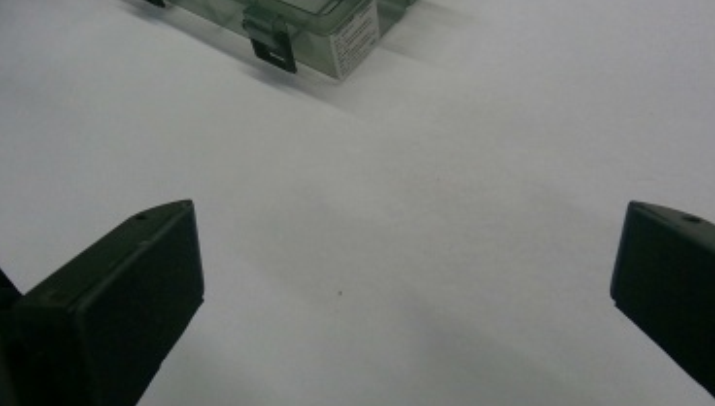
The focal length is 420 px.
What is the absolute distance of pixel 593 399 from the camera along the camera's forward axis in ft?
0.455

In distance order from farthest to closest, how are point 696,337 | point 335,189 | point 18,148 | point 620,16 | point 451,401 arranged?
1. point 18,148
2. point 620,16
3. point 335,189
4. point 451,401
5. point 696,337

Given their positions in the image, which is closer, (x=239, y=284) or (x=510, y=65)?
(x=239, y=284)

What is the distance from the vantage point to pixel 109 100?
0.241m

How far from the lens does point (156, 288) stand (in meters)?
0.072

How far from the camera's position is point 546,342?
0.487 ft

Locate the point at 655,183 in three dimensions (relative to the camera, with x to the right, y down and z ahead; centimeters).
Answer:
(12.2, -0.8, 17.0)

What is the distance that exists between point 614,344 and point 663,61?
140mm

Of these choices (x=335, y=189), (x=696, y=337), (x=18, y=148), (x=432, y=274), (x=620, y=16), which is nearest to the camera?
(x=696, y=337)

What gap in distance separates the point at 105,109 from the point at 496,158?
212mm

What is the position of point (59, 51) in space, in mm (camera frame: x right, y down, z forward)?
(-190, -97, 269)

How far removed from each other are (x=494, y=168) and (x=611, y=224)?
5.1cm

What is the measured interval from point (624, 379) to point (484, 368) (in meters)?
0.046

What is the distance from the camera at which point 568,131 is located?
7.35 inches

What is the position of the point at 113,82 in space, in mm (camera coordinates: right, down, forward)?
(-143, -71, 247)

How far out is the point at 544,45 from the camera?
8.32 inches

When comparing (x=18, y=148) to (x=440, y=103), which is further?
(x=18, y=148)

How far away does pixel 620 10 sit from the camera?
215mm

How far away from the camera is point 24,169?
0.739 ft

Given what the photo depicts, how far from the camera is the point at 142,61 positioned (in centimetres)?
25.2

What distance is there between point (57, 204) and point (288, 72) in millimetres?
134

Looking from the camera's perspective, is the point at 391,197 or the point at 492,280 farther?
the point at 391,197

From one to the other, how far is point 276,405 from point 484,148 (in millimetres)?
135
